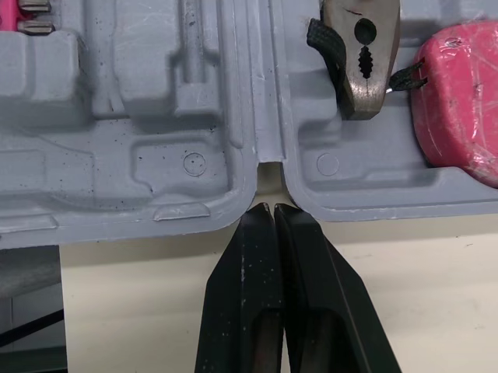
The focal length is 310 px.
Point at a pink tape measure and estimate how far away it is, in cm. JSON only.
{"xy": [458, 101], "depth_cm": 9.8}
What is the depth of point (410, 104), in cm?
11.3
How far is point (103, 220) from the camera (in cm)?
8.5
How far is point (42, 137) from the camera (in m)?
0.098
